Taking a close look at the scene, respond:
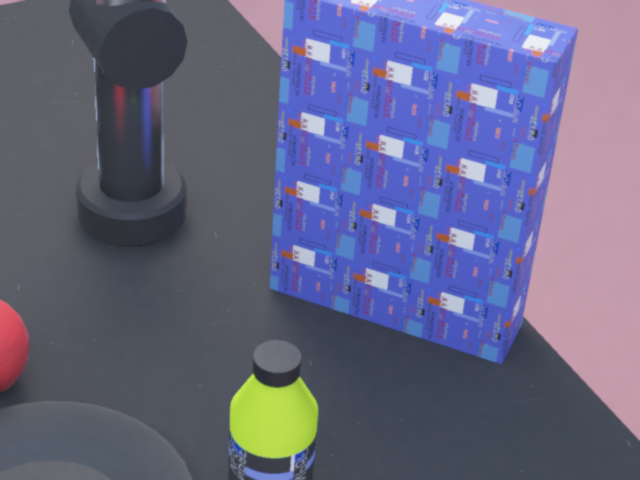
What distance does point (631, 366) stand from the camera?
98.58 inches

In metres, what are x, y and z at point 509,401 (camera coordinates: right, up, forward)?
(0.145, -0.123, 1.110)

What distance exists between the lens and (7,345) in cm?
104.4

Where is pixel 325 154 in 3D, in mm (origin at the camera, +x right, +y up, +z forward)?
(4, 64, 1096)

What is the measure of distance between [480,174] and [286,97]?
15.6 centimetres

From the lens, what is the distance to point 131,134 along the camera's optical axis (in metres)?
1.181

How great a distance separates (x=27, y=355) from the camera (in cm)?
107.0

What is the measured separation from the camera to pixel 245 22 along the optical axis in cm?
154.4

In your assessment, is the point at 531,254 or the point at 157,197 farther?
the point at 157,197

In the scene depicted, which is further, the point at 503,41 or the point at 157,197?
the point at 157,197

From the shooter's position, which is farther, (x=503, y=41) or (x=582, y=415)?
(x=582, y=415)

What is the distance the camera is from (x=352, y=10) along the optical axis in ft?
3.333

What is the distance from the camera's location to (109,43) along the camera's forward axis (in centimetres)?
110.6

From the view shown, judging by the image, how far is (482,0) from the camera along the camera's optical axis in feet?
11.534

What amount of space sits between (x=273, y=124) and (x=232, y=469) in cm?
51.0

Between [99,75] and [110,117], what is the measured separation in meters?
0.036

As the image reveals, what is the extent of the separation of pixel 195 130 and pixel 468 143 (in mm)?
406

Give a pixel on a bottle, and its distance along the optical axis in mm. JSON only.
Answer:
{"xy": [273, 419], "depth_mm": 913}
